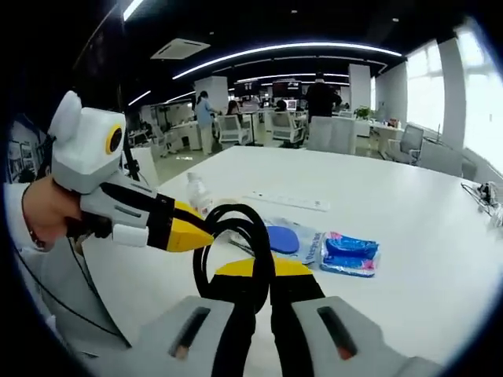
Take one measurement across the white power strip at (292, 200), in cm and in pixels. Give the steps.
Physical size ≈ 27.6 cm
Edges: (250, 193), (329, 207)
Size in the image = √((329 − 250)² + (207 − 193)²) = 80 px
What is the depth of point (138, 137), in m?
4.066
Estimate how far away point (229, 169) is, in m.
0.826
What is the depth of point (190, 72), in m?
4.215
